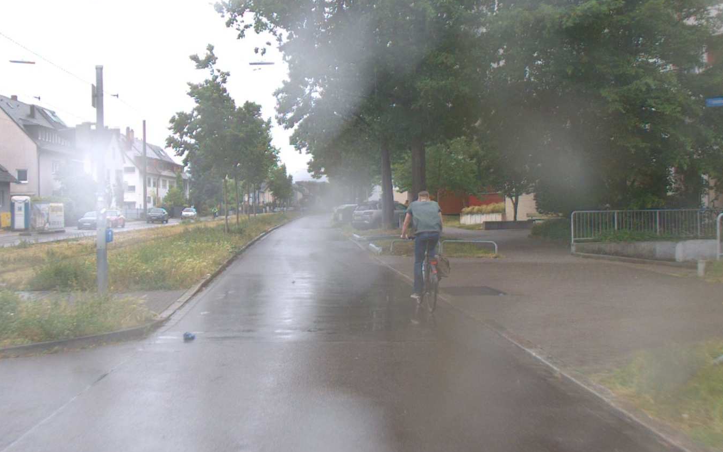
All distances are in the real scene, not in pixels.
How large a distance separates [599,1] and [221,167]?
1729cm

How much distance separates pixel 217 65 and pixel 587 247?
55.3 ft

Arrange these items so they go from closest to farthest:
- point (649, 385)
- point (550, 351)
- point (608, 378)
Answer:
point (649, 385) → point (608, 378) → point (550, 351)

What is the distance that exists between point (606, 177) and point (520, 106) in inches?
169

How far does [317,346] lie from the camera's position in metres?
9.44

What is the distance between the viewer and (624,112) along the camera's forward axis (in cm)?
2719

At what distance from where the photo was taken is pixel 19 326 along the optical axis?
30.6 feet

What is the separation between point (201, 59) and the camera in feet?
114

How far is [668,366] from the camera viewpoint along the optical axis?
7.58 meters

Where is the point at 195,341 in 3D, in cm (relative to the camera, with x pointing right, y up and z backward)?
(-191, -127, -994)

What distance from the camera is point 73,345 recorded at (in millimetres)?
9187

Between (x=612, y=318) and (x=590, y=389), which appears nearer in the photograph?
(x=590, y=389)

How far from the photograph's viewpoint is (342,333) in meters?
10.4

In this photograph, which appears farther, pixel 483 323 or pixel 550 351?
pixel 483 323

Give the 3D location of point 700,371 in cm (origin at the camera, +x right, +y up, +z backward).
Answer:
(276, -112, -726)

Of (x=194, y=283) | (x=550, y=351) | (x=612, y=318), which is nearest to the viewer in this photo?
(x=550, y=351)

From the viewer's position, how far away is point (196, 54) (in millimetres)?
34383

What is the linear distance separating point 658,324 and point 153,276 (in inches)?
367

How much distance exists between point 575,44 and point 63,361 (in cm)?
2200

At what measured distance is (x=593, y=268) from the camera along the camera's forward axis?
65.9 feet

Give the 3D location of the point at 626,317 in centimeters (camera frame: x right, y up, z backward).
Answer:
(343, -112, -1148)

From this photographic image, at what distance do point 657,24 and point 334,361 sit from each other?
20.5 meters

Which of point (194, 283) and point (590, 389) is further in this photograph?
point (194, 283)
